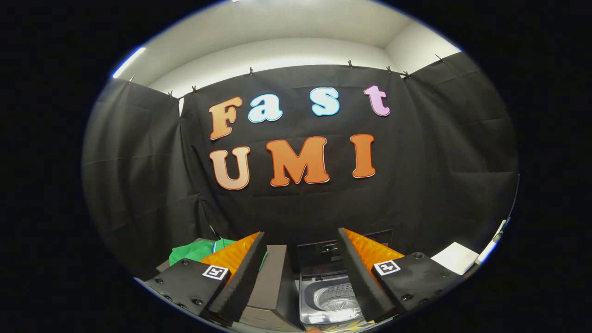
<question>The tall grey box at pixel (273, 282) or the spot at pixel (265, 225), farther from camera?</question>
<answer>the spot at pixel (265, 225)</answer>
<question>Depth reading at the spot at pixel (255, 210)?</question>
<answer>101.8 centimeters</answer>
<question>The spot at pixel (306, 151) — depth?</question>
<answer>94.0 centimeters</answer>
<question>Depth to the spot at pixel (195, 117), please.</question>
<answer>98.3 centimeters</answer>
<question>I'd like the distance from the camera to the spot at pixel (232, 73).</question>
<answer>95.0 centimeters</answer>
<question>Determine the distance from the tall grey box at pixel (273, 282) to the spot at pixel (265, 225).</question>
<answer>78.1 centimeters</answer>
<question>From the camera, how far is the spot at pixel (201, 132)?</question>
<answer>98.9 centimeters</answer>
